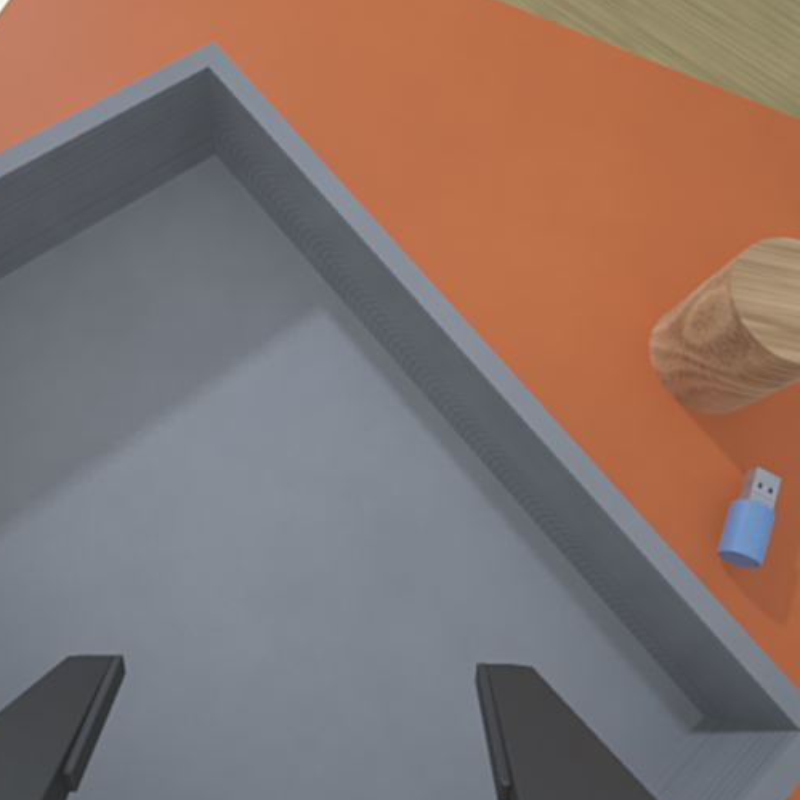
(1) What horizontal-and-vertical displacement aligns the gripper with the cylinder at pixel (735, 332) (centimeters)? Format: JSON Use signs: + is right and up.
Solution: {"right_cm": 12, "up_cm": 3}
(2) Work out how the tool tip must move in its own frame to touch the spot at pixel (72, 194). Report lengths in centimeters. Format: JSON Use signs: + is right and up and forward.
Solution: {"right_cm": -7, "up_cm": 7, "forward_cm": 11}
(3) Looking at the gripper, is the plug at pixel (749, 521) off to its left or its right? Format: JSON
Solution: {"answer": "right"}
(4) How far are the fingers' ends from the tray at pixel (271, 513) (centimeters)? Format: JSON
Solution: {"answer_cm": 8}
